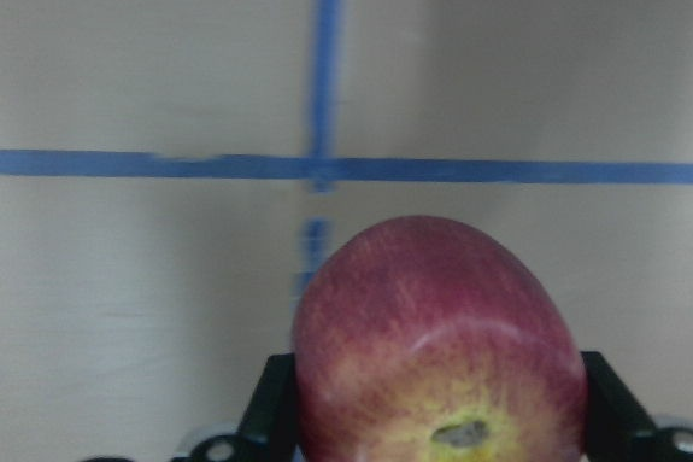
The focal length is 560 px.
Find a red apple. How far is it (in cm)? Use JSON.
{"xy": [438, 354], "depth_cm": 12.0}
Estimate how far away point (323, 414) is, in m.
0.12
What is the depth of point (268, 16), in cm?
21.8
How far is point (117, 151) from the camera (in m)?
0.22
